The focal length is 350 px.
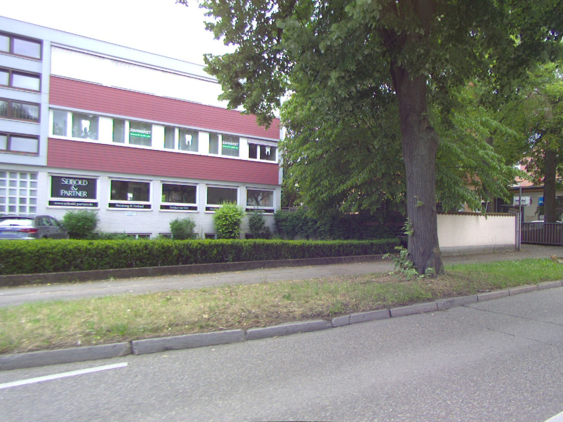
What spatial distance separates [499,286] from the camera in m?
7.35

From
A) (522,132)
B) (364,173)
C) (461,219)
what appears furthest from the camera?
(522,132)

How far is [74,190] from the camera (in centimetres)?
1864

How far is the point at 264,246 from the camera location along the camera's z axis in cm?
1057

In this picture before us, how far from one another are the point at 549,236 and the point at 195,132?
22144mm

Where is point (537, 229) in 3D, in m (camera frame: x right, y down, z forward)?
(15.49, 1.06, 20.28)

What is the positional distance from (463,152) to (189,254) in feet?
32.0

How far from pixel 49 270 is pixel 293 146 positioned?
11239mm

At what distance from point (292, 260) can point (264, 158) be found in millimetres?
13860

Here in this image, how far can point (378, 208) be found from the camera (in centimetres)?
1396

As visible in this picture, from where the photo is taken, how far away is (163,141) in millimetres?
20572

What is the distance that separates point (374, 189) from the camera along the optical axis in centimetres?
1250

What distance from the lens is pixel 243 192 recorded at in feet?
75.1

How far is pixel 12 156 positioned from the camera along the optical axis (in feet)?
57.0

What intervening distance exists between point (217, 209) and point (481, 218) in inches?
558

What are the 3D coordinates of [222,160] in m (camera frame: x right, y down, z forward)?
(-3.72, -3.04, 22.10)

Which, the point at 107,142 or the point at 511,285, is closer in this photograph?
the point at 511,285

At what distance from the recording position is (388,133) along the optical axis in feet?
35.5

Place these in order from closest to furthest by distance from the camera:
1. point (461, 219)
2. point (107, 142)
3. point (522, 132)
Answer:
1. point (461, 219)
2. point (107, 142)
3. point (522, 132)

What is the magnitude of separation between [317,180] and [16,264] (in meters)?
9.97

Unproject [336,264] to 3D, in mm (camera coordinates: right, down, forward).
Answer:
(1560, 1449, 9642)

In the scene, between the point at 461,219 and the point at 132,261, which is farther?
the point at 461,219

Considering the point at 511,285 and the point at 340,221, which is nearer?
the point at 511,285
